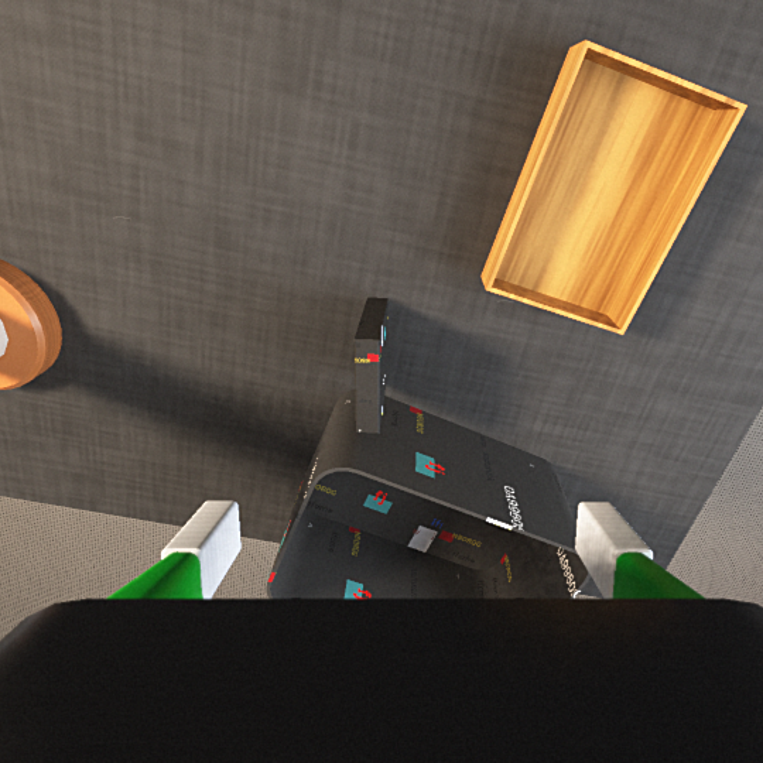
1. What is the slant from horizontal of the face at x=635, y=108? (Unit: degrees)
0
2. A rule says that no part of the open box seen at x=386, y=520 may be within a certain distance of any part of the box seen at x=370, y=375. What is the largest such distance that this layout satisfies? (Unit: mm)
9
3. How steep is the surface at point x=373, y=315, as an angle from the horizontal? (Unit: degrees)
90
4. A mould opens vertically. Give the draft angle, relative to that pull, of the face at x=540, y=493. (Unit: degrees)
0
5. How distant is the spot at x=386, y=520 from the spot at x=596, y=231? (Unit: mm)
264
